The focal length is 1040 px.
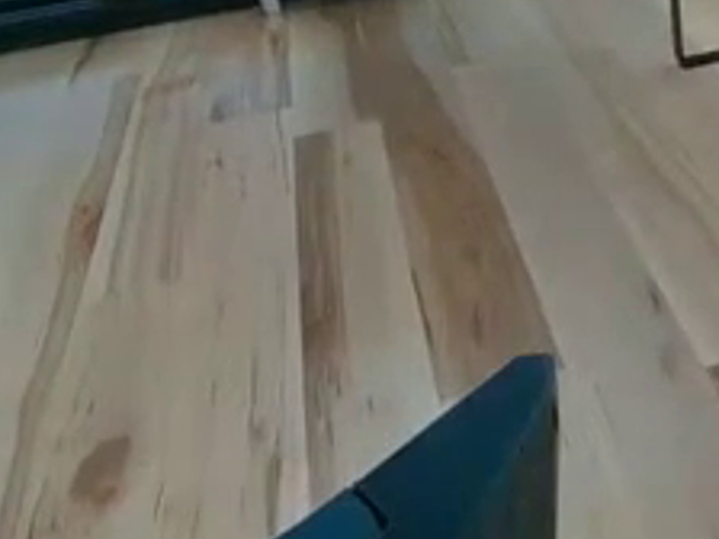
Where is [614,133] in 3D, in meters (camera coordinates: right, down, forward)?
(0.121, -0.065, 0.482)

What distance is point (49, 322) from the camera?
1.496ft

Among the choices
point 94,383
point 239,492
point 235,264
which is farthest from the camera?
point 235,264

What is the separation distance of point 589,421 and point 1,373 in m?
0.226

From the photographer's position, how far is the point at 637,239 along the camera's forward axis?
40.7 centimetres

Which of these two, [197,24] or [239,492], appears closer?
[239,492]

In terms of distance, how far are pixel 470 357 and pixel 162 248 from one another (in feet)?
0.560

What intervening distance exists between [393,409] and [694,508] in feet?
0.365

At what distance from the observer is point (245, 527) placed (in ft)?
1.089

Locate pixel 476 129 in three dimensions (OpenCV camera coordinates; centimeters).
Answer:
(5.9, -6.9, 51.6)

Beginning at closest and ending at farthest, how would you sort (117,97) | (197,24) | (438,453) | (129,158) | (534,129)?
(438,453) < (534,129) < (129,158) < (117,97) < (197,24)

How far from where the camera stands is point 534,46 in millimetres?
589

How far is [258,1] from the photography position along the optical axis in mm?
739

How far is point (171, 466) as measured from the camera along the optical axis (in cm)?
36.5

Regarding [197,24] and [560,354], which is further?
[197,24]

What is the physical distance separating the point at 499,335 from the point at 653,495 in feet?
0.322

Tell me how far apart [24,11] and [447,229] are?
0.432 meters

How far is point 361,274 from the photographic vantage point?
1.417ft

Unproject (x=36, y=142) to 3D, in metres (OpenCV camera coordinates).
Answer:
(-0.165, -0.069, 0.613)

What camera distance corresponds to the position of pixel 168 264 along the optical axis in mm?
474

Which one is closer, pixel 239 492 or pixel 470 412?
pixel 470 412

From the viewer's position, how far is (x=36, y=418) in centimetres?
40.5

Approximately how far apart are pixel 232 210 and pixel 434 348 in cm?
15.7
